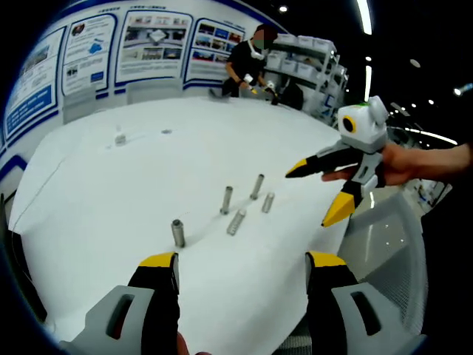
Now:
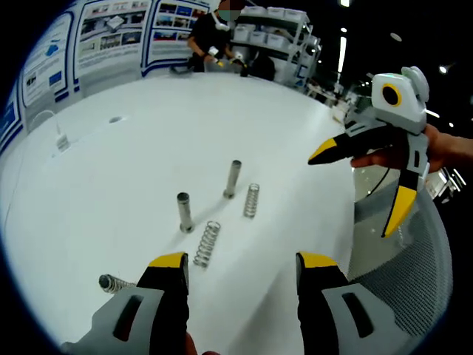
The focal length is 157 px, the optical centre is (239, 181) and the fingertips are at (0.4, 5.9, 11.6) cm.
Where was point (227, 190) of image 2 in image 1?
[252, 194]
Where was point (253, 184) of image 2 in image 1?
[271, 193]
